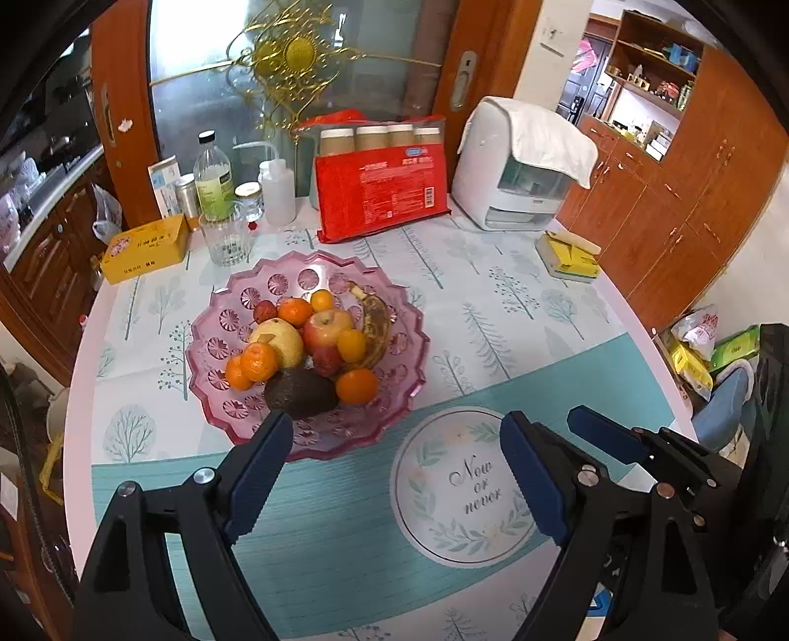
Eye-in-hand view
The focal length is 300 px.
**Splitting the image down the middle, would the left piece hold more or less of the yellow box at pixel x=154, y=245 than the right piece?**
more

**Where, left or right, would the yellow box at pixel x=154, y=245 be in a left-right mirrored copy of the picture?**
right

